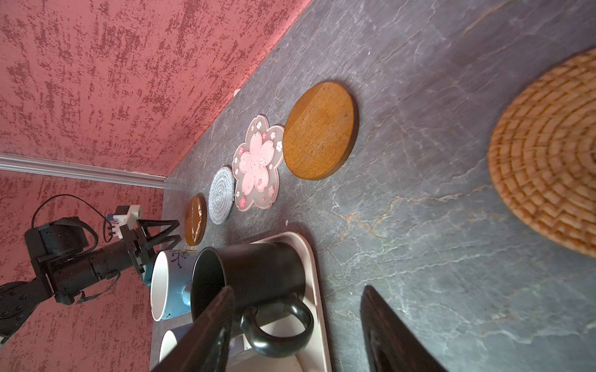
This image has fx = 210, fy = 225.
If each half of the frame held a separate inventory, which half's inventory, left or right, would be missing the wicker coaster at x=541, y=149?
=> left
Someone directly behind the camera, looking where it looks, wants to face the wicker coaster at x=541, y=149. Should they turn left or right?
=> right
